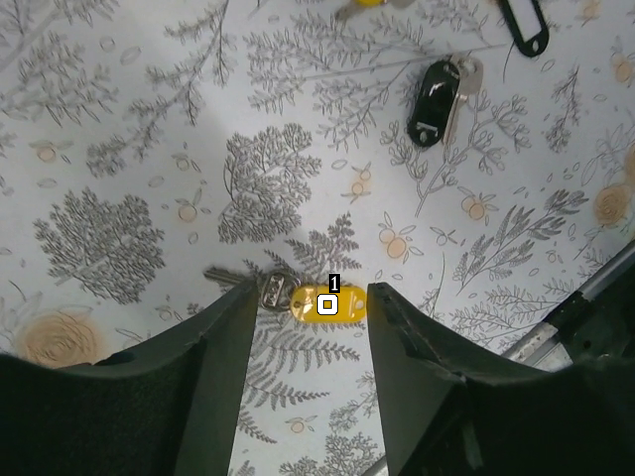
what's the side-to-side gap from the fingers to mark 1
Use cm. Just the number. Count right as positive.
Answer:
0.8
